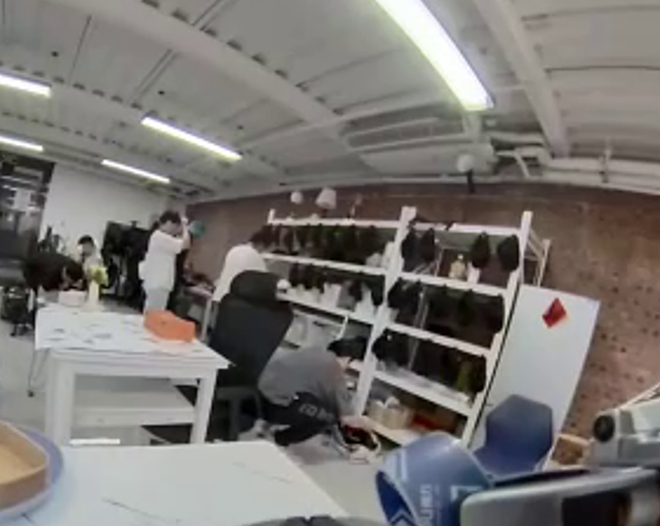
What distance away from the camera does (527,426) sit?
1.89 m

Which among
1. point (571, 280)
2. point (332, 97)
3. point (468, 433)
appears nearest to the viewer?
point (468, 433)

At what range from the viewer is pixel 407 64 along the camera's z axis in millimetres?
2632

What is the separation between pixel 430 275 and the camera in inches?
109.38

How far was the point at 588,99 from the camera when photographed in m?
2.26

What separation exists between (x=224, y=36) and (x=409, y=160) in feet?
6.39

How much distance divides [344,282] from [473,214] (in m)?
1.38

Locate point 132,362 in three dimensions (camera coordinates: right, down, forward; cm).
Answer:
(-62.1, 29.4, 98.0)

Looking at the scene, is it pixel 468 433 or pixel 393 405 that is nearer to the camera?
pixel 468 433

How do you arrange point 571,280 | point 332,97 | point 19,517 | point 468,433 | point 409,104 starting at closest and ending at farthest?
point 19,517 → point 468,433 → point 571,280 → point 409,104 → point 332,97

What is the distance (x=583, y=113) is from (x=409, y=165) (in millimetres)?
1616

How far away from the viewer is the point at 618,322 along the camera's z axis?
89.62 inches

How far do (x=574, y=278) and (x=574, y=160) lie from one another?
2.927ft

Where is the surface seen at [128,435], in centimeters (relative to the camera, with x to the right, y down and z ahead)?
(-113.7, 93.1, 162.7)

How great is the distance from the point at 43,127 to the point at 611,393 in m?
7.22

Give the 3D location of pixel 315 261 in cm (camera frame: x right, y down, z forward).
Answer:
(-14.1, -1.6, 363.9)

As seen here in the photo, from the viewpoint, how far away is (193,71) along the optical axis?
125.76 inches

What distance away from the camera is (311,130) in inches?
154.90

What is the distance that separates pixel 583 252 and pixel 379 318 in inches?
68.66

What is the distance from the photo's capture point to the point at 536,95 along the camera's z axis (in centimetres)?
216.6

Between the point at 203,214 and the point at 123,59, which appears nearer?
the point at 123,59

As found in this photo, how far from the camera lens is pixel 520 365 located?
215.4cm
